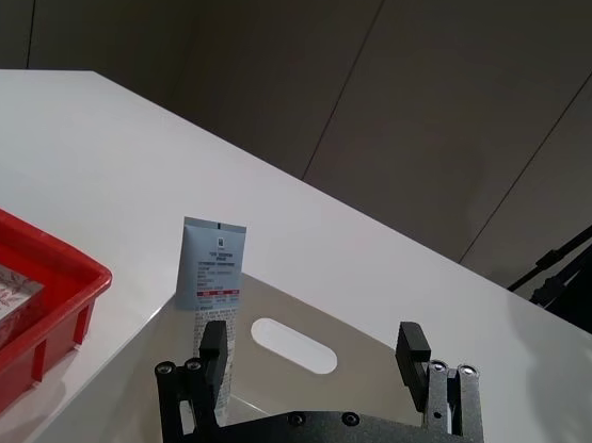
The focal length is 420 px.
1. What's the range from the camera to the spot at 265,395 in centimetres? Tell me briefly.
I'd estimate 39.5 cm.
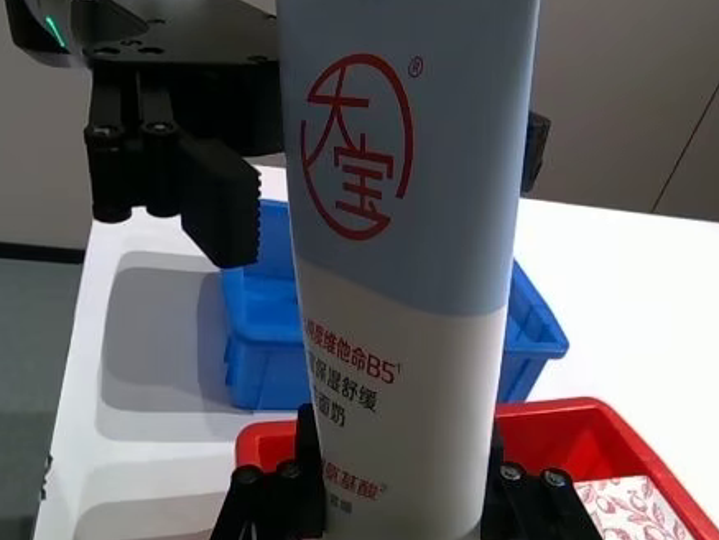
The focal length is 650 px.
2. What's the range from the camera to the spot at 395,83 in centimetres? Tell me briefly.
I'd estimate 10.2 cm.
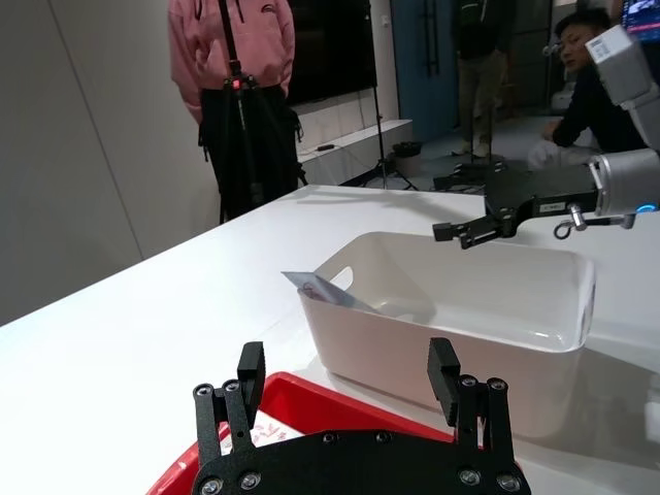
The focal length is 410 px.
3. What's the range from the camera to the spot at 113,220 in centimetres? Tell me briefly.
I'd estimate 349.3 cm.
